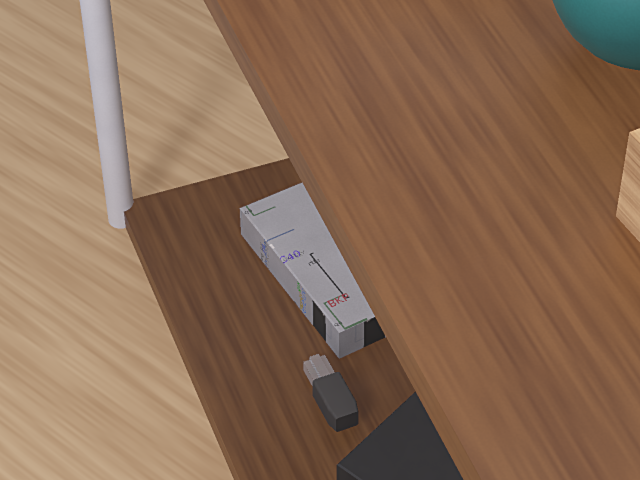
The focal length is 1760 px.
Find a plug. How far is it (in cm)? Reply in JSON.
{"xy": [331, 394], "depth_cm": 85.9}
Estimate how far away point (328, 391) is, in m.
0.861
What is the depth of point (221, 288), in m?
0.927
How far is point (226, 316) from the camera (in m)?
0.914
